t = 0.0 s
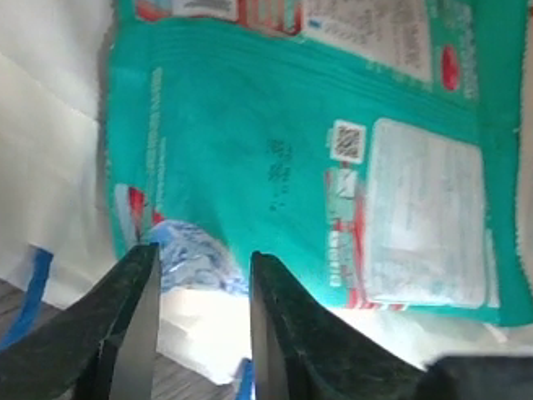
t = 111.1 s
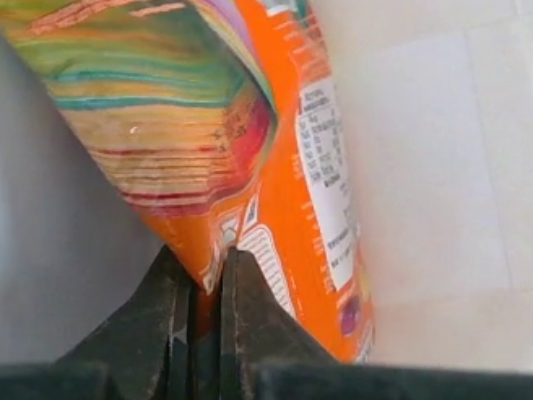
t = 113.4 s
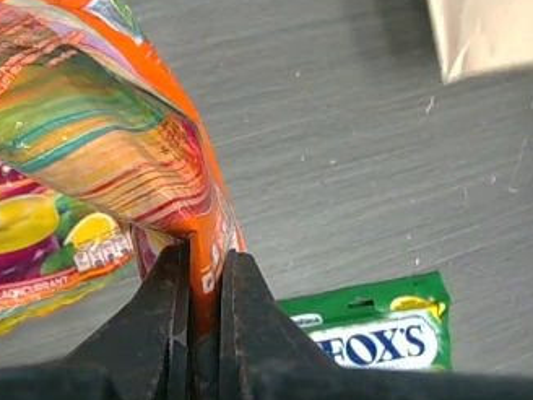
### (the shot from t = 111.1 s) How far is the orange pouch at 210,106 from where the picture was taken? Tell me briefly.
Estimated at 12.8 centimetres.

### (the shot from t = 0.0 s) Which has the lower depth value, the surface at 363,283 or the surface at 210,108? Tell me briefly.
the surface at 210,108

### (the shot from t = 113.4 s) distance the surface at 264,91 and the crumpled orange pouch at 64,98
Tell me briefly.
32.8 centimetres

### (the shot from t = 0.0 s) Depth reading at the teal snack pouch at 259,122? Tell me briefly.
The camera is 17.9 centimetres from the teal snack pouch at 259,122.

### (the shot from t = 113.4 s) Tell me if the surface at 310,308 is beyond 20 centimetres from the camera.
yep

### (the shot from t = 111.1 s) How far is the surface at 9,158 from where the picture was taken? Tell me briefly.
Looks like 13.7 centimetres.

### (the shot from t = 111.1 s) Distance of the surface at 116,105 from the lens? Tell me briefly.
The camera is 11.6 centimetres from the surface at 116,105.

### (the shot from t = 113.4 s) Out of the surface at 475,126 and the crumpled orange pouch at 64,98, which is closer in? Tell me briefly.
The crumpled orange pouch at 64,98 is closest.

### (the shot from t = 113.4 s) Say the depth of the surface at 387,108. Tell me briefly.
It's about 45.6 centimetres away.

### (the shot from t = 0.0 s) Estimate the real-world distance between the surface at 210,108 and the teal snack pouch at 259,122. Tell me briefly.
Around 1.5 centimetres, point to point.

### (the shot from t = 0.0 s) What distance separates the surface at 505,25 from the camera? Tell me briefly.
Roughly 26.4 centimetres from the viewpoint.

